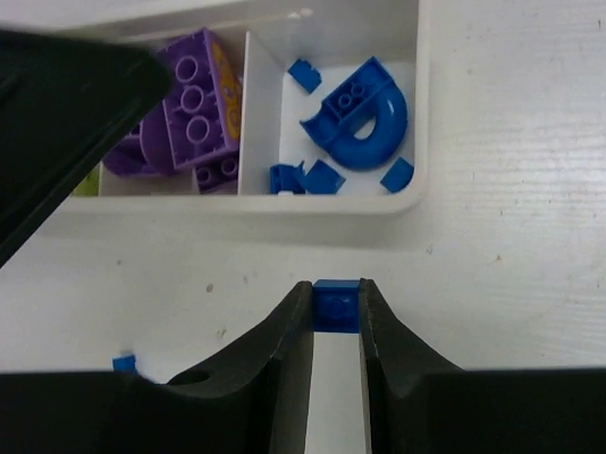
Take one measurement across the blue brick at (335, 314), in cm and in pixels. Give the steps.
Real span ≈ 1.7 cm
Edge pixels: (335, 279), (335, 333)
Span in pixels = 333 - 279 = 54 px
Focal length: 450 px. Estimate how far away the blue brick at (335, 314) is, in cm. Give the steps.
Depth = focal length × real span / span in pixels = 450 × 1.7 / 54 = 14.2 cm
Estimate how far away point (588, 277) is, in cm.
19.9
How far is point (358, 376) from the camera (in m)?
0.23
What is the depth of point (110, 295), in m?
0.28
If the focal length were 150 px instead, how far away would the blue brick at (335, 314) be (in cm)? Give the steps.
Depth = focal length × real span / span in pixels = 150 × 1.7 / 54 = 4.7 cm
